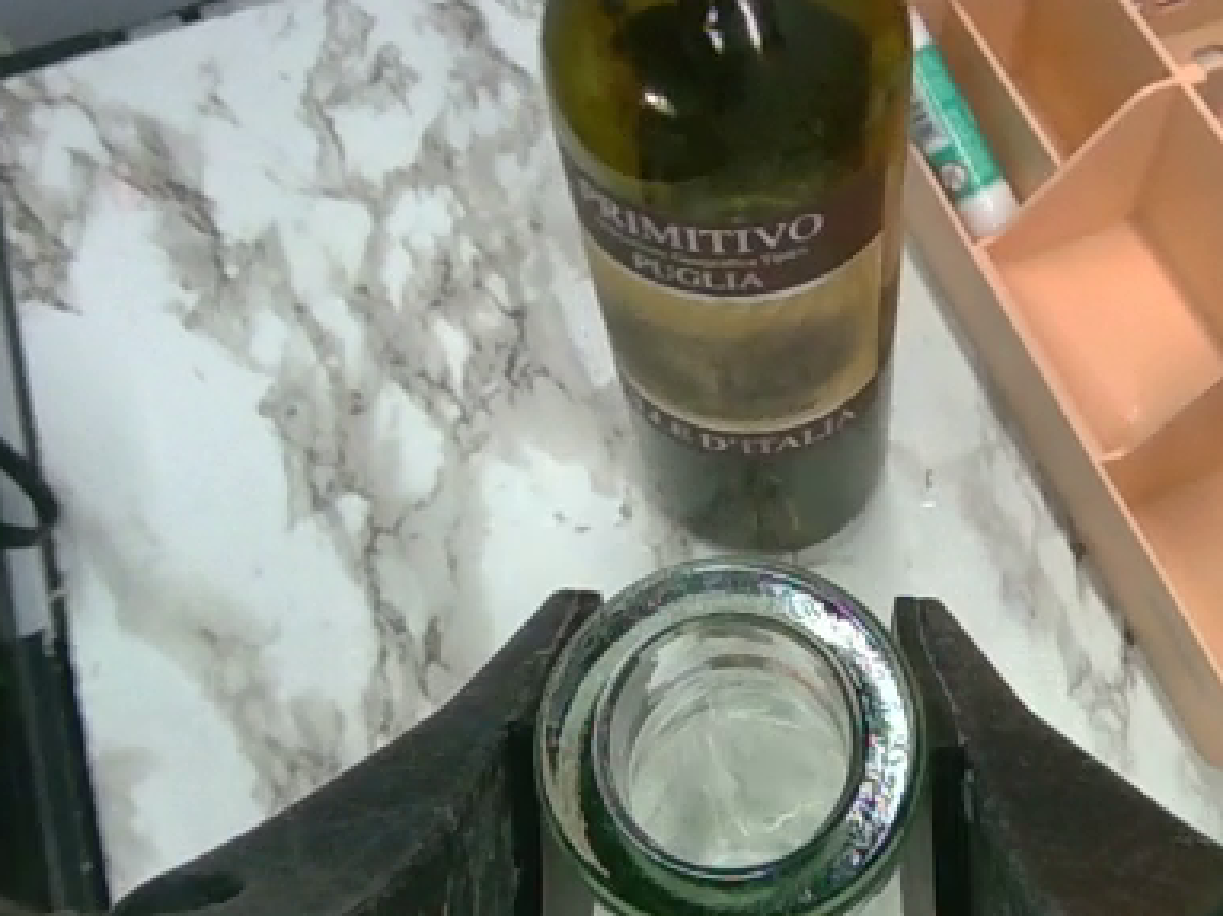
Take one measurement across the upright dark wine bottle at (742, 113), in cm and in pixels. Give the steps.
Real span ≈ 6.9 cm
Edges: (550, 113), (908, 113)
Span in the image = 908 - 550 = 358 px
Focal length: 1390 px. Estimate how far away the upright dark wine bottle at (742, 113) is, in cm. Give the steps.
Distance from the camera = focal length × real span / span in the image = 1390 × 6.9 / 358 = 26.8 cm
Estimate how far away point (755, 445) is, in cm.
34.7
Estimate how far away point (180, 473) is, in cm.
43.6
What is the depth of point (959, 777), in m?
0.096
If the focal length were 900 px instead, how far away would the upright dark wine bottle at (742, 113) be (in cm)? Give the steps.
Distance from the camera = focal length × real span / span in the image = 900 × 6.9 / 358 = 17.3 cm
